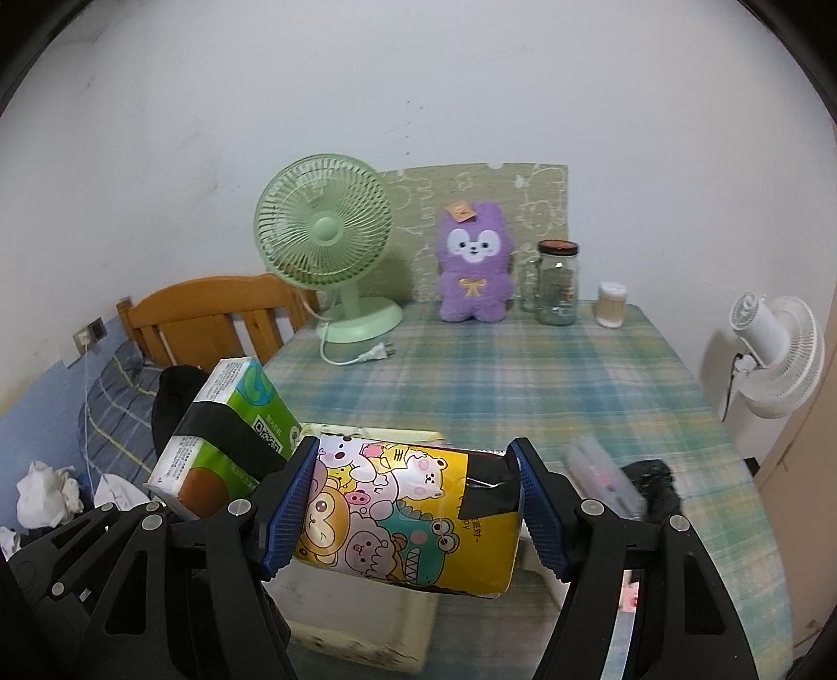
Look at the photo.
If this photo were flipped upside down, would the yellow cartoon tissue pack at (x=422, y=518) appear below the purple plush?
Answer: no
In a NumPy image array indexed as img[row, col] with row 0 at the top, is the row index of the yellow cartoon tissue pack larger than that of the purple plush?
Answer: yes
